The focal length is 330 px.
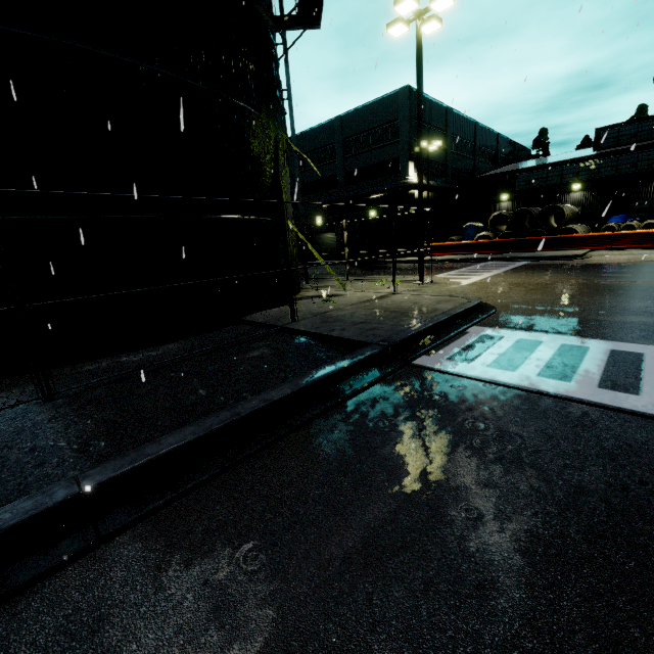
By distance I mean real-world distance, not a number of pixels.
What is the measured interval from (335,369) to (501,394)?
90.3 inches

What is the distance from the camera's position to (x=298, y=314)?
936 centimetres

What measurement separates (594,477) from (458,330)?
458 cm

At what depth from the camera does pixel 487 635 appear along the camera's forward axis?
179 centimetres

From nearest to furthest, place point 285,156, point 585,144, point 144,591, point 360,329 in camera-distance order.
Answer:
point 144,591 → point 360,329 → point 285,156 → point 585,144

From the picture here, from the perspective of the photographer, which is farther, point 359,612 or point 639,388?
point 639,388

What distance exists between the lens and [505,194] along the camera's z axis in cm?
3406

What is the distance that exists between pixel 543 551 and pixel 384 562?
108cm

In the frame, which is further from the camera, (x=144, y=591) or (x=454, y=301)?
(x=454, y=301)

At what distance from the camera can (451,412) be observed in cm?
406

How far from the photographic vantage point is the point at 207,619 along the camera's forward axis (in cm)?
198

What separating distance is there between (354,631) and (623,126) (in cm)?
4272

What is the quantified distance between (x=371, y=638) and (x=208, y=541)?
135 cm

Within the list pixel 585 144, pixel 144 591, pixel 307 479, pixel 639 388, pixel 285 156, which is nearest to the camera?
pixel 144 591

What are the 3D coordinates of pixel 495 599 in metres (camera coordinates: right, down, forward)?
(1.01, 1.63, 1.96)

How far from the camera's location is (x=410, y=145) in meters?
30.3

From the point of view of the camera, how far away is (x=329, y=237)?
40.2 m

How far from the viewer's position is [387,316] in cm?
823

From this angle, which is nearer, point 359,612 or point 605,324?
point 359,612

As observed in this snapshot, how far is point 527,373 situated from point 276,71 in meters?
13.1

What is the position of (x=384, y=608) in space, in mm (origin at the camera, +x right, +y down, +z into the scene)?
(346, 1687, 1959)

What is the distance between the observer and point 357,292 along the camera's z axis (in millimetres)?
12438

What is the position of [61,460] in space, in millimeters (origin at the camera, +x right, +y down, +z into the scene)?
(-3036, 1527, 3744)
